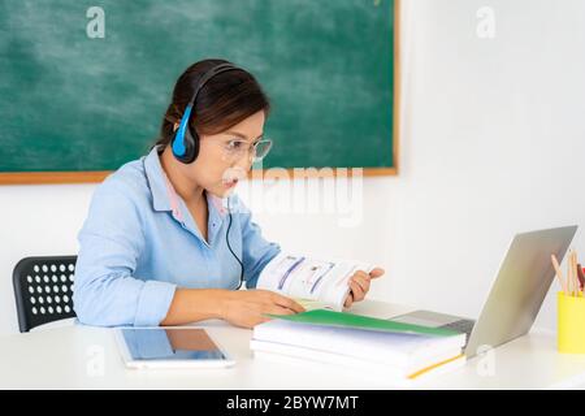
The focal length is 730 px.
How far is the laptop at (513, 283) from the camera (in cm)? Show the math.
Edge pixels: (576, 226), (467, 356)
True size across the line of sight ≈ 26.9 cm
Size in pixels = √((576 − 467)² + (356 − 226)²) = 170 px
Depth = focal length × true size ÷ size in pixels = 730 × 26.9 ÷ 170 = 115.5 cm
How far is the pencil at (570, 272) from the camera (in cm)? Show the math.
Edge pixels: (569, 251), (570, 293)
True size across the line of sight ≈ 6.7 cm
Size in pixels = √((570 − 569)² + (293 − 251)²) = 42 px
Depth = focal length × true size ÷ size in pixels = 730 × 6.7 ÷ 42 = 116.5 cm
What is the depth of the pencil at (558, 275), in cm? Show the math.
Edge pixels: (552, 254), (565, 291)
True size across the line of sight ≈ 6.3 cm
Size in pixels = √((565 − 552)² + (291 − 254)²) = 39 px
Depth = focal length × true size ÷ size in pixels = 730 × 6.3 ÷ 39 = 117.9 cm
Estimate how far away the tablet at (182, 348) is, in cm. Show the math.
Edge pixels: (121, 355), (227, 355)
True size across the line of sight ≈ 16.2 cm
Size in pixels = 227 − 121 = 106 px
Depth = focal length × true size ÷ size in pixels = 730 × 16.2 ÷ 106 = 111.6 cm
